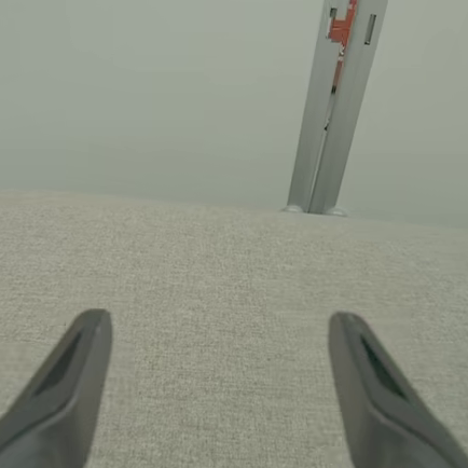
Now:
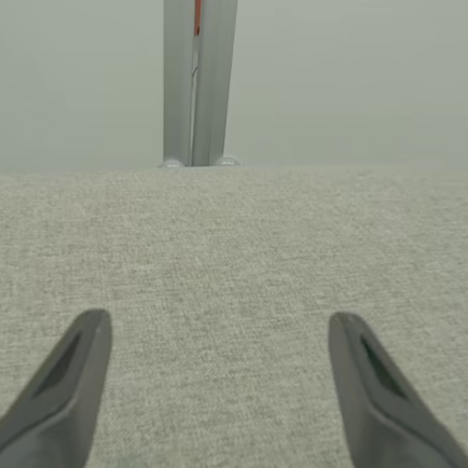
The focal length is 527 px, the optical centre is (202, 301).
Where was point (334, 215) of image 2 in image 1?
[407, 255]
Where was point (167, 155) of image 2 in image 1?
[290, 202]
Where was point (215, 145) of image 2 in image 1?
[330, 196]
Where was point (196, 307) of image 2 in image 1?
[317, 290]
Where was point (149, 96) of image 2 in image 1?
[285, 154]
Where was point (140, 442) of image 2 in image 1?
[288, 338]
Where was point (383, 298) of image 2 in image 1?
[423, 302]
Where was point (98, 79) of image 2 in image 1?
[249, 138]
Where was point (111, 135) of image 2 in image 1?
[251, 179]
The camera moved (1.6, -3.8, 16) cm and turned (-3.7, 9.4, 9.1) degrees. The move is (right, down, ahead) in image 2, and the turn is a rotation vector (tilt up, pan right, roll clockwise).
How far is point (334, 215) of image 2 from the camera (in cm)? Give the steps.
In image 1: (407, 255)
Lens distortion: small
Without the rotation = (407, 255) rotated by (3.7, -9.4, -9.1) degrees = (302, 199)
Parallax in x = 302 - 334 = -32 px
Pixels from centre = 302 - 202 = 100 px
Depth = (focal length * move right - pixels from centre * move ahead) / parallax = (527 * 1.6 - 100 * 16) / (-32) = (843.2 - 1600) / (-32) = -756.8 / (-32) = 23.6 cm
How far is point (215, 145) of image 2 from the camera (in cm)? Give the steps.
In image 1: (330, 196)
Lens distortion: small
Without the rotation = (330, 196) rotated by (3.7, -9.4, -9.1) degrees = (222, 151)
Parallax in x = 222 - 215 = 7 px, too small to triangulate
Depth ~ 61.9 cm
